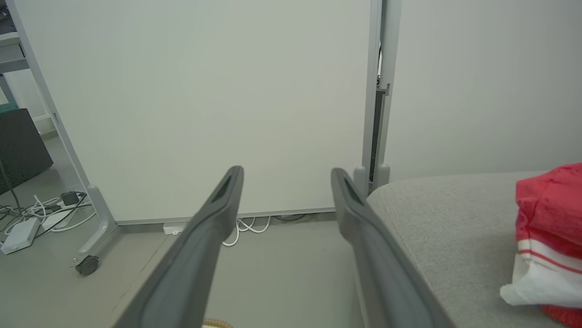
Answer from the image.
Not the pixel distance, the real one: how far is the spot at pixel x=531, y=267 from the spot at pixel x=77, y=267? 107.0 cm.
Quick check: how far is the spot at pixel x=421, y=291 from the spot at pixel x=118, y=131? 88.1 cm.
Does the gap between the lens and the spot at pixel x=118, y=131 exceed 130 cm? No.
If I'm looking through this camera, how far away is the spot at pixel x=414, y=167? 76.6 cm.
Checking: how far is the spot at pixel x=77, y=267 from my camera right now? 69.0 cm.
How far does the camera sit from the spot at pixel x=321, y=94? 65.8 cm.
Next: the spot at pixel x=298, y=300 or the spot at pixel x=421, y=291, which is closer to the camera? The spot at pixel x=421, y=291.
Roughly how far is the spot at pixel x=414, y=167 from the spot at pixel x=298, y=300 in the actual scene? 56.9 cm.
